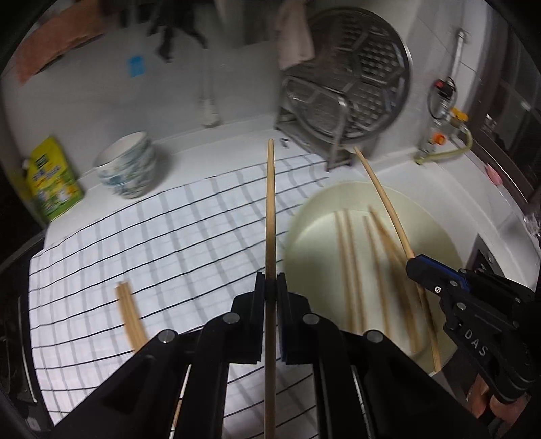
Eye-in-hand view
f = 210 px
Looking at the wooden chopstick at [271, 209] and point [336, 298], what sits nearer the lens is the wooden chopstick at [271, 209].
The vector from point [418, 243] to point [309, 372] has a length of 27.8 cm.
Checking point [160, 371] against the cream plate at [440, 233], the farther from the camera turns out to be the cream plate at [440, 233].
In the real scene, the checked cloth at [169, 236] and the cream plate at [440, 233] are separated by 44.1 cm, point to point.
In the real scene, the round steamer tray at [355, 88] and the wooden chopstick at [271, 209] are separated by 32.4 cm, point to point.
